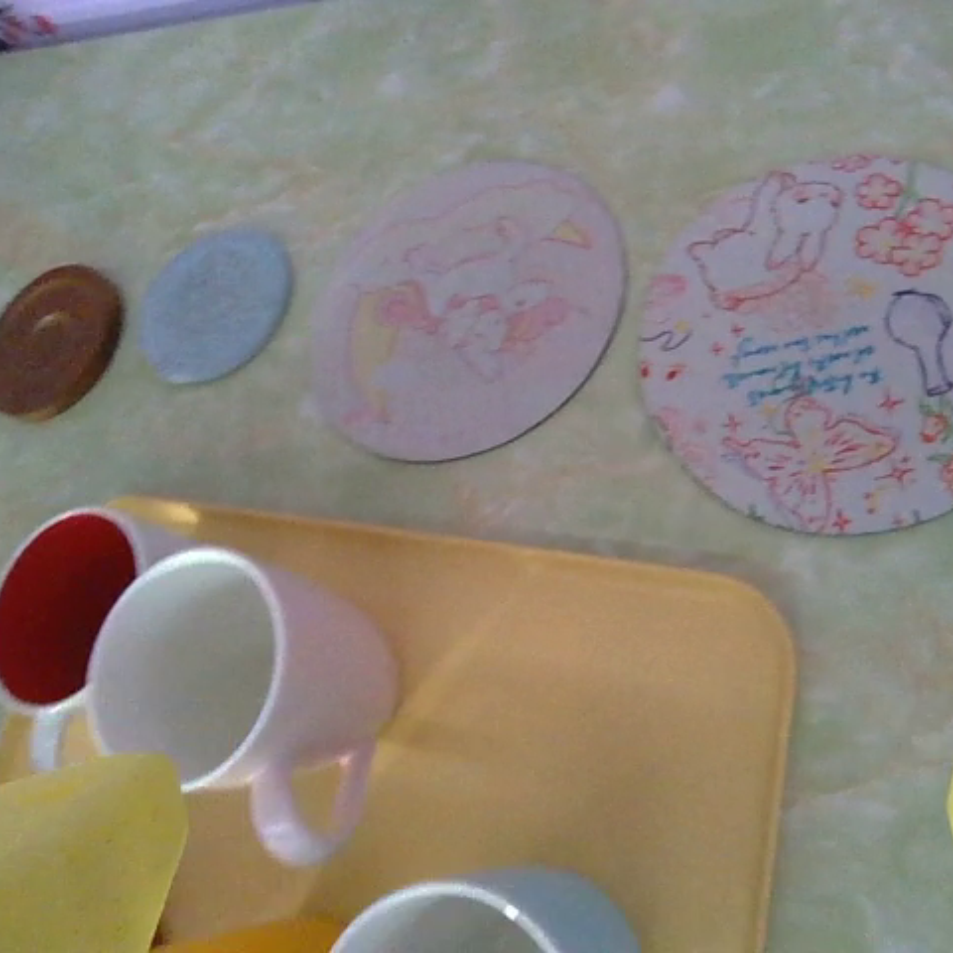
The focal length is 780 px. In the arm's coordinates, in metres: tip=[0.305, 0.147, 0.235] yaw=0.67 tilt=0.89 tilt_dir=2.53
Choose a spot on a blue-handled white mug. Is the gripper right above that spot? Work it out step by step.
Blue-handled white mug: at (513, 908)
Going straight down, the gripper lands at: (761, 798)
Error right in the image ≈ -0.056 m
Error up in the image ≈ -0.027 m
Image right, in the arm's axes = (cos(yaw), sin(yaw)) = (cos(0.67), sin(0.67)) = (0.784, 0.621)
Image up, in the arm's axes = (-sin(yaw), cos(yaw)) = (-0.621, 0.784)
Move = error right × image right + error up × image up = -0.056 × (0.784, 0.621) + (-0.027) × (-0.621, 0.784) = (-0.027, -0.056) m
Target = tip + move = (0.305, 0.147) + (-0.027, -0.056) = (0.278, 0.091) m
Distance to move = √((-0.027)² + (-0.056)²) = 0.062 m
Lined up (within 0.02 m)? 0.062 ≥ 0.02, so no
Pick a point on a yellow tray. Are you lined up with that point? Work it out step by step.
Yellow tray: at (592, 723)
Going straight down, the gripper lands at: (761, 798)
Error right in the image ≈ -0.063 m
Error up in the image ≈ 0.030 m
Image right, in the arm's axes = (cos(yaw), sin(yaw)) = (cos(0.67), sin(0.67)) = (0.784, 0.621)
Image up, in the arm's axes = (-sin(yaw), cos(yaw)) = (-0.621, 0.784)
Move = error right × image right + error up × image up = -0.063 × (0.784, 0.621) + 0.030 × (-0.621, 0.784) = (-0.068, -0.016) m
Target = tip + move = (0.305, 0.147) + (-0.068, -0.016) = (0.237, 0.131) m
Distance to move = √((-0.068)² + (-0.016)²) = 0.070 m
Lined up (within 0.02 m)? 0.070 ≥ 0.02, so no
